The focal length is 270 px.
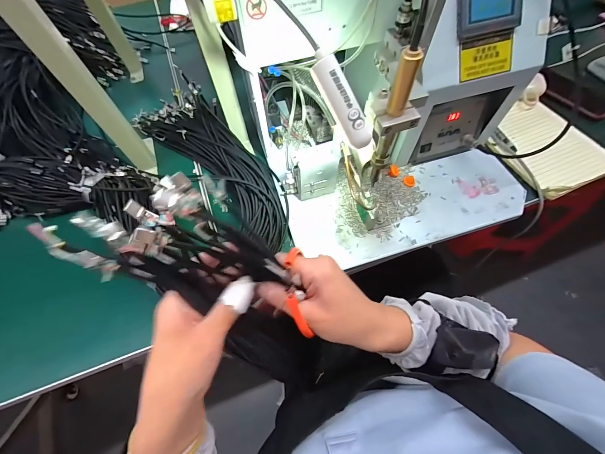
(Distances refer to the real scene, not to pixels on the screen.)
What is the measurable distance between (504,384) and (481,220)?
253 mm

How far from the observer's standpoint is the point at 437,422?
0.717ft

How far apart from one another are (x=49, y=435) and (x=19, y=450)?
0.332 feet

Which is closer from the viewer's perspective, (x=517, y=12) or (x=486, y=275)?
(x=517, y=12)

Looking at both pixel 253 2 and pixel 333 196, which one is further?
pixel 333 196

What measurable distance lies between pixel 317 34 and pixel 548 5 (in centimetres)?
28.2

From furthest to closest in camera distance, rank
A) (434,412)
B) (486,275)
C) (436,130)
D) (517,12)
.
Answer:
(486,275), (436,130), (517,12), (434,412)

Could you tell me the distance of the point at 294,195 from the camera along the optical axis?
1.513 feet

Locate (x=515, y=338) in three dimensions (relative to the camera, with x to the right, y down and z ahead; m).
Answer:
(0.228, 0.120, 0.295)

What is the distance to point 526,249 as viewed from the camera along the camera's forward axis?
999mm

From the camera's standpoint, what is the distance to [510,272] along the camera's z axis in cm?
109.5

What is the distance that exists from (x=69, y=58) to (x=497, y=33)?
0.541m

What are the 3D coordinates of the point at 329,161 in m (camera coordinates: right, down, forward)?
(0.039, -0.095, 0.398)

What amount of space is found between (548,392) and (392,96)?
10.60 inches

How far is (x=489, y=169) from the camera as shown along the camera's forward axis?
0.470 metres

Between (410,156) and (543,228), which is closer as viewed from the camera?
(410,156)

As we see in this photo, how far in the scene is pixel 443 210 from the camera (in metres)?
0.439

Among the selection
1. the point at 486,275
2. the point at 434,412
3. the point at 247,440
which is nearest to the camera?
the point at 434,412

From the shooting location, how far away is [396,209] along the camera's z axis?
0.446 meters

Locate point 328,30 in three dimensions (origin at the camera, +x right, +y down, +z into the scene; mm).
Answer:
(34, -250, 350)

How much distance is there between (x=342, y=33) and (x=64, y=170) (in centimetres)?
48.4

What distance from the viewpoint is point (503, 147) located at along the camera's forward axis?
0.501 meters

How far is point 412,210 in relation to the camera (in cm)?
44.4
